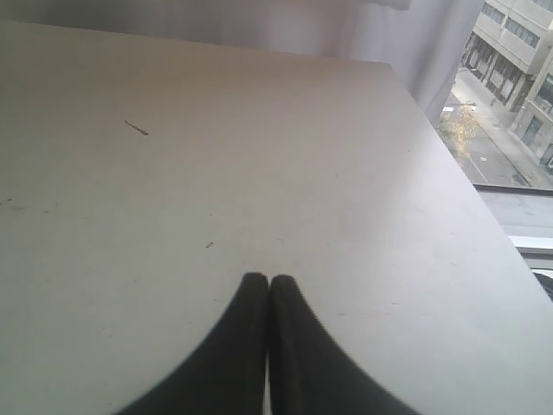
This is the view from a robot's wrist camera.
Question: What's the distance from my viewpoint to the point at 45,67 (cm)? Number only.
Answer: 56.0

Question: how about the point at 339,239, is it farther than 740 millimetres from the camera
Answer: Nope.

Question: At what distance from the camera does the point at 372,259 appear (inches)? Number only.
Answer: 13.9

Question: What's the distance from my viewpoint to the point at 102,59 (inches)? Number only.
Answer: 23.7

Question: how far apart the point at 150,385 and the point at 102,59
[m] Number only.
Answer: 0.484

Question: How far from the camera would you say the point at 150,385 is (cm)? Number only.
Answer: 25.4

